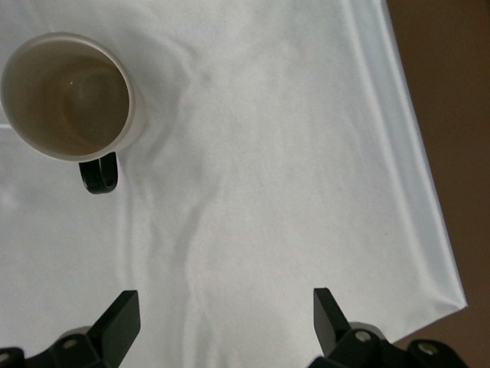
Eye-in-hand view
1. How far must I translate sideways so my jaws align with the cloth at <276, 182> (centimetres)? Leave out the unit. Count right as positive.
+4.7
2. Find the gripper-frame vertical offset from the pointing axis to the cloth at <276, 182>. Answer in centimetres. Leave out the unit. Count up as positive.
+4.2
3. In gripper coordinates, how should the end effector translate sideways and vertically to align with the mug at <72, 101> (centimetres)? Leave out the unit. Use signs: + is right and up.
-16.0, +12.7
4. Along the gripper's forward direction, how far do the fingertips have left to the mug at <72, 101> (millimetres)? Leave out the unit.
144
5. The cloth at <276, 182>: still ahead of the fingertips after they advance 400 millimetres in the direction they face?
no
